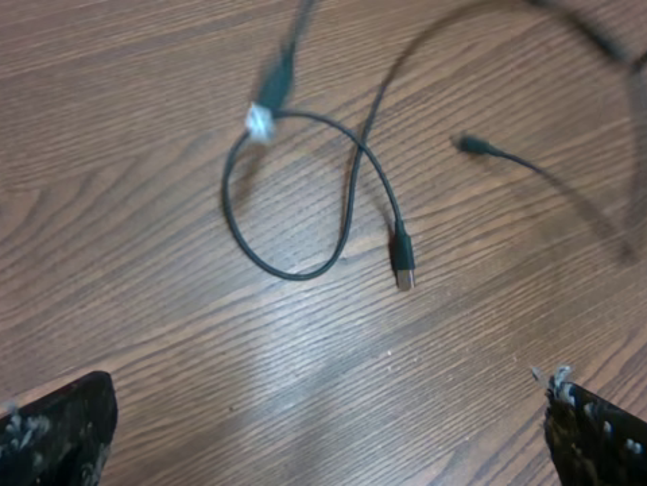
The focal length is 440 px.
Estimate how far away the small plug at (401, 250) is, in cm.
33.2
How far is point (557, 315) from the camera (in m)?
0.344
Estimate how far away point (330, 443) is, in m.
0.288
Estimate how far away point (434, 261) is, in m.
0.336
